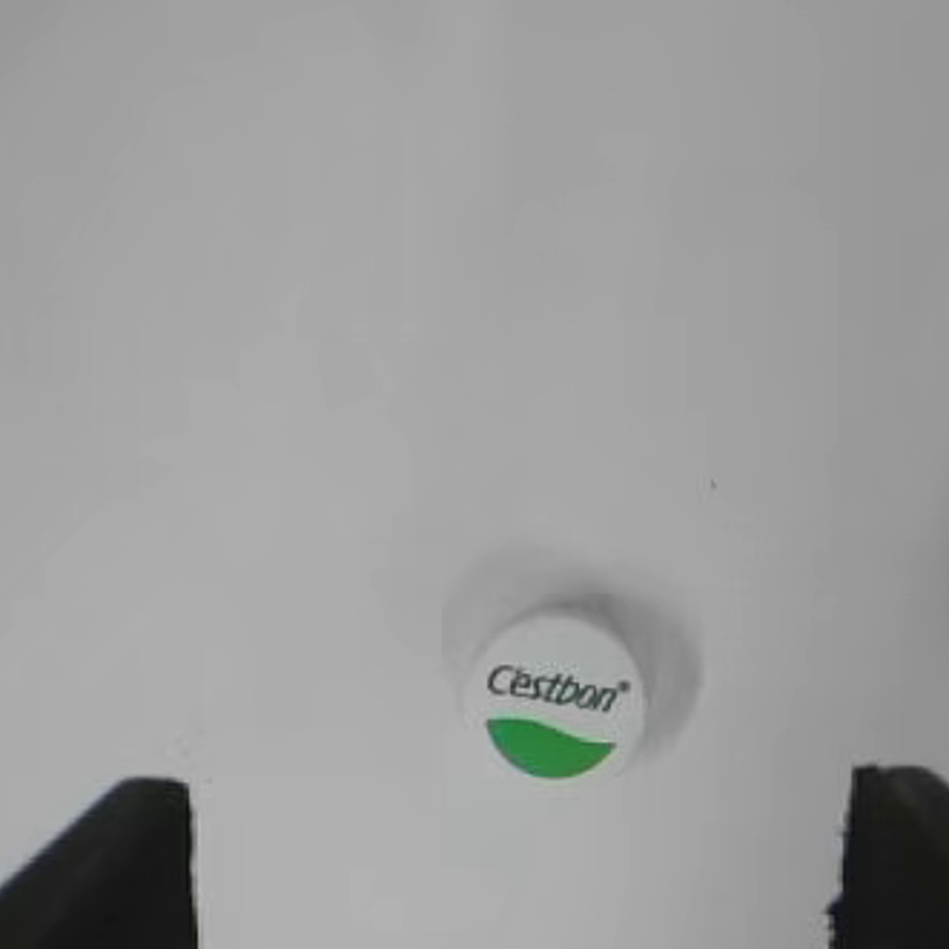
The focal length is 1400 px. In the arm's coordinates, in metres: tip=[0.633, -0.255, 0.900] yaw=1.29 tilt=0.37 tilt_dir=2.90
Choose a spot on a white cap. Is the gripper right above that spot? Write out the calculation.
White cap: pixel (554, 703)
Where the gripper would land: (523, 713)
Error right in the image ≈ 0.005 m
Error up in the image ≈ 0.001 m
Image right, in the arm's axes = (cos(yaw), sin(yaw)) = (cos(1.29), sin(1.29)) = (0.277, 0.961)
Image up, in the arm's axes = (-sin(yaw), cos(yaw)) = (-0.961, 0.277)
Move = error right · image right + error up · image up = 0.005 · (0.277, 0.961) + 0.001 · (-0.961, 0.277) = (0.000, 0.005) m
New position = tip + move = (0.633, -0.255) + (0.000, 0.005) = (0.633, -0.250) m
Length of the move = √(0.000² + 0.005²) = 0.005 m
Lined up (within 0.02 m)? 0.005 < 0.02, so yes
